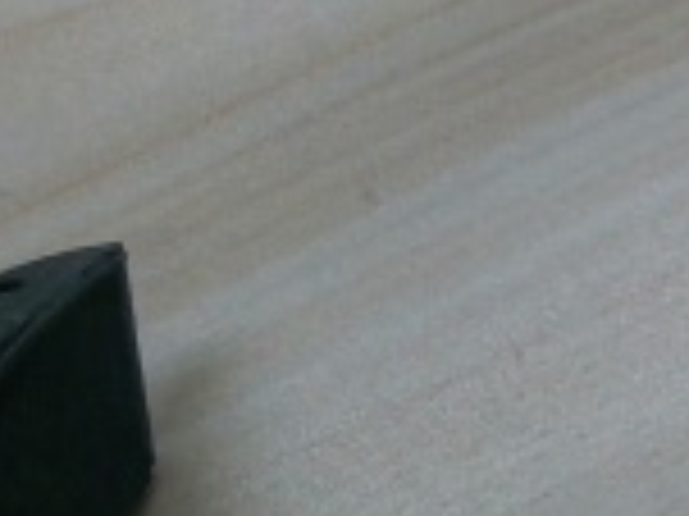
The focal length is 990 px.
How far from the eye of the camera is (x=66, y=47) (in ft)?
0.555

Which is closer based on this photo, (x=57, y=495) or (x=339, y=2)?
(x=57, y=495)

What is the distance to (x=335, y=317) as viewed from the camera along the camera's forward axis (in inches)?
5.48

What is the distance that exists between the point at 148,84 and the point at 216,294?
0.129ft

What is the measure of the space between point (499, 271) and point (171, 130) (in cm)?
5.6

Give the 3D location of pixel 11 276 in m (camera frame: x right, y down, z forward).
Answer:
(-0.028, 0.001, 0.094)

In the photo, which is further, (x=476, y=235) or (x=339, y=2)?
(x=339, y=2)

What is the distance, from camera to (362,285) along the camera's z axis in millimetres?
140

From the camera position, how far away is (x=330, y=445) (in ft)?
0.431

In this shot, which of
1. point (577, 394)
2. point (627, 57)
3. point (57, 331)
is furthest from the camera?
point (627, 57)

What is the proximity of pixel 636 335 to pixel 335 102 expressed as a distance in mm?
58

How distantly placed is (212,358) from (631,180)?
63 millimetres

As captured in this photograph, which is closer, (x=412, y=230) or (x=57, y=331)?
(x=57, y=331)

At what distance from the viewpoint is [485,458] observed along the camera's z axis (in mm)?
126

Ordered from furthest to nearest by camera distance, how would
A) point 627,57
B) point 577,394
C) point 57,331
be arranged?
1. point 627,57
2. point 577,394
3. point 57,331

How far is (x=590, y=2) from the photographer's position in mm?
153

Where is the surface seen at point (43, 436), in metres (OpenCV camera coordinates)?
(-0.023, 0.014, 0.086)

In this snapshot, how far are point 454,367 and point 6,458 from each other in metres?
0.065

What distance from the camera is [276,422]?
134mm

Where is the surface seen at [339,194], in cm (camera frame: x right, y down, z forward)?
(0.0, -0.9, 14.7)

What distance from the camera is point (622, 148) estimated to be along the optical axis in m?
0.141

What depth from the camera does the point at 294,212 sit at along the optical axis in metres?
0.148
